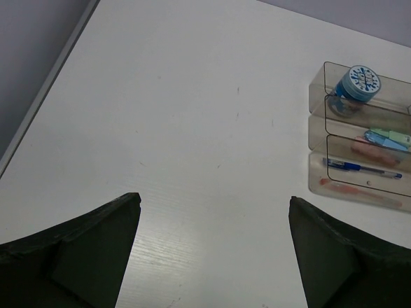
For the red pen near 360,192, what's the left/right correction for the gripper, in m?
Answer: Right by 0.224 m.
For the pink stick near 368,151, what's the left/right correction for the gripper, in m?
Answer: Right by 0.243 m.
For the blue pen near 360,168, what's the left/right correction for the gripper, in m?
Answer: Right by 0.245 m.
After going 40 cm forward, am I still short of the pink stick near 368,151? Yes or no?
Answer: No.
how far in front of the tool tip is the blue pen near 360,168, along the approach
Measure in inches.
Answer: 9.0 in.
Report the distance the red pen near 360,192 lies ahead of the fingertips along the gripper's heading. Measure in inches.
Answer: 6.7 in.
